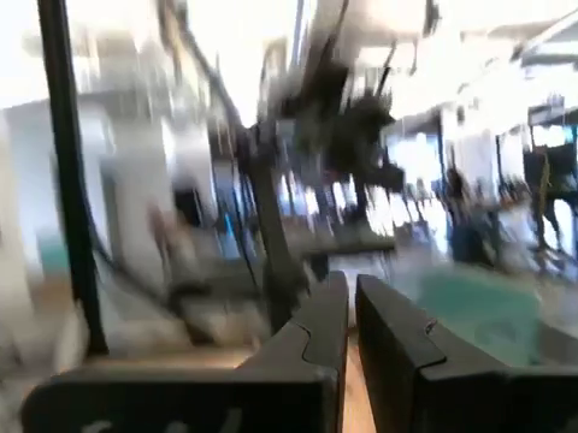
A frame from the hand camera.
The surface at (317,23) — depth?
(A) 14 feet
(B) 24 feet
(C) 73 feet
(D) 42 feet
A
The surface at (526,213) — depth?
(A) 15 feet
(B) 23 feet
(C) 36 feet
(D) 55 feet
A
The surface at (151,124) — depth?
(A) 14 feet
(B) 3 feet
(C) 7 feet
A
The surface at (556,197) — depth?
(A) 38 feet
(B) 15 feet
(C) 61 feet
(D) 24 feet
B
The surface at (546,21) — depth?
(A) 14 feet
(B) 8 feet
A
